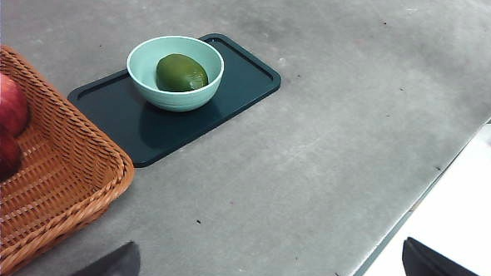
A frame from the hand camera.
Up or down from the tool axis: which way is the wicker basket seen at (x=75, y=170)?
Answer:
down
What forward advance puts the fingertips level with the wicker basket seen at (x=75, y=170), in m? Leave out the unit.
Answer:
0.284
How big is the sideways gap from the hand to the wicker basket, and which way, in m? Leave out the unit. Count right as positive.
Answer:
-0.219
